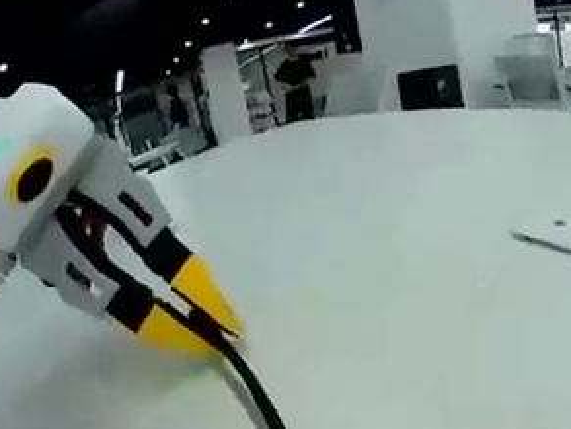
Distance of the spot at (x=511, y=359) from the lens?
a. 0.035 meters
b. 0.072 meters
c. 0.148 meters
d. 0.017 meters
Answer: c.
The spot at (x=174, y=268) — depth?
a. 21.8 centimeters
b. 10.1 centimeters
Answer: a.
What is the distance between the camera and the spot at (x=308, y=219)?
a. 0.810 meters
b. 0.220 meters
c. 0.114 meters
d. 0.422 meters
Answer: d.
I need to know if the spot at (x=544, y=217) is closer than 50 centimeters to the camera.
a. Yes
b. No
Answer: a.
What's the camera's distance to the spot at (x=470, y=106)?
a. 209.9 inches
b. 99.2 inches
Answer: b.
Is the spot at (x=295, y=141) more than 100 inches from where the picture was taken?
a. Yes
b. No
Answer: b.
